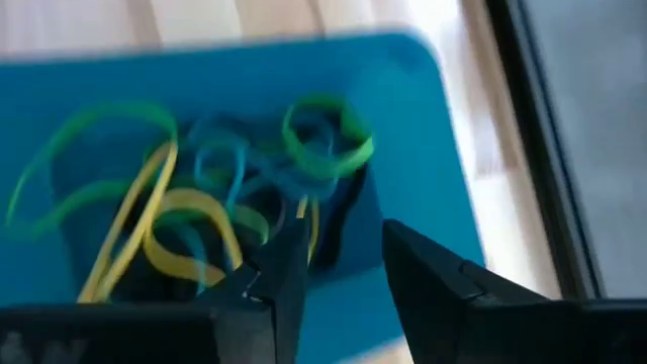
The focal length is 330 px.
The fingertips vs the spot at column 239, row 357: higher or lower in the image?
higher

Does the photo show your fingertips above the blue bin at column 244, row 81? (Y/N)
N

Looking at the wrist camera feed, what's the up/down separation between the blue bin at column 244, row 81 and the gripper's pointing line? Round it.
up: 0.05 meters

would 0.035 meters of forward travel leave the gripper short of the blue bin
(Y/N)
Y

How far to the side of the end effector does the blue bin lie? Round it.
left: 0.04 meters

